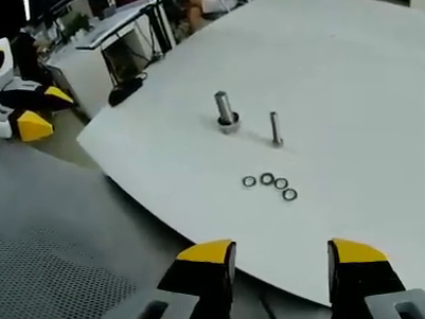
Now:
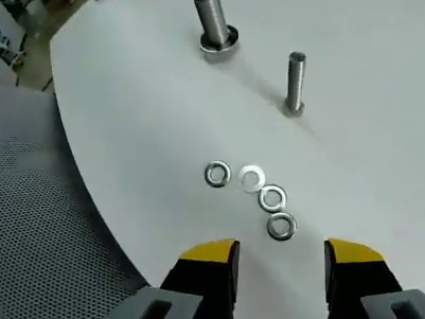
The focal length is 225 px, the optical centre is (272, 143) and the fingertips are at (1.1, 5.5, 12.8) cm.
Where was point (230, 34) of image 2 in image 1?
[234, 116]
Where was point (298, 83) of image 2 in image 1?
[277, 128]
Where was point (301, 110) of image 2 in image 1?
[282, 143]
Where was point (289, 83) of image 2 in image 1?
[273, 129]
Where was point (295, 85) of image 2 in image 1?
[276, 129]
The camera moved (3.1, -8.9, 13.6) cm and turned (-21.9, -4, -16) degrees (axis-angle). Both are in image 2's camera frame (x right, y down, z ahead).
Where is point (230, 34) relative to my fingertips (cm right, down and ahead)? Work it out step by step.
Same point in image 1: (234, 116)
Lens distortion: too large to triangulate
Depth by eye ≈ 18.0 cm
Right of the camera ≈ -3.8 cm
Down from the camera ≈ -9.7 cm
From the fingertips = (right, down, depth) - fingertips = (-3.8, -9.7, 18.0) - (1.1, 5.5, 12.8) = (-4.9, -15.2, 5.2) cm
Between the fingers? no
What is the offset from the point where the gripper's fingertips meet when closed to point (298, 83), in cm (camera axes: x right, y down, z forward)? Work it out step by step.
Same point in image 1: (277, 128)
Lens distortion: small
Corrected for the turn = (277, 128) rotated by (21.9, 4, 16) degrees = (311, 40)
Shift in y = 40 - 83 = -43 px
Pixels from centre = 40 - 143 = -103 px
Depth = (focal length · move down - pixels from centre · move ahead) / shift = (225 · (-8.9) - (-103) · 13.6) / (-43) = (-2002.5 - (-1400.8)) / (-43) = -601.7 / (-43) = 14.0 cm
Right of the camera ≈ 1.6 cm
Down from the camera ≈ -3.9 cm
From the fingertips = (right, down, depth) - fingertips = (1.6, -3.9, 14.0) - (1.1, 5.5, 12.8) = (0.5, -9.4, 1.2) cm
Between the fingers? no
